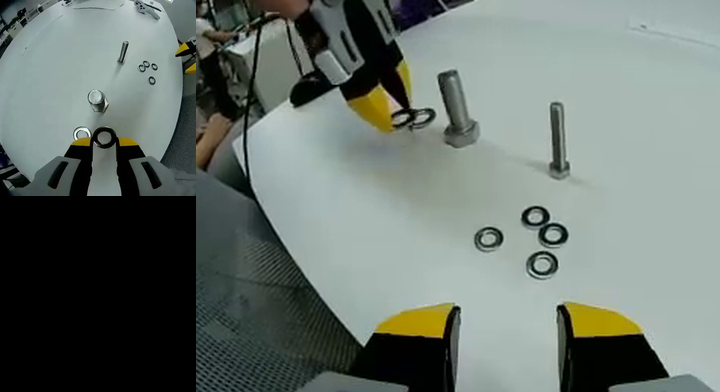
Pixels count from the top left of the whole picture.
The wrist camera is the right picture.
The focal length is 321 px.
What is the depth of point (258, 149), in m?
0.385
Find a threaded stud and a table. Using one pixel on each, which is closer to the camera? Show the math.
Threaded stud: at (457, 108), depth ≈ 28.1 cm
Table: at (717, 155), depth ≈ 23.3 cm
Compare the depths: 23.3 < 28.1
Closer to the camera: table
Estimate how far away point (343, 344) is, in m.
0.165
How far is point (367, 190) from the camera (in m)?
0.274
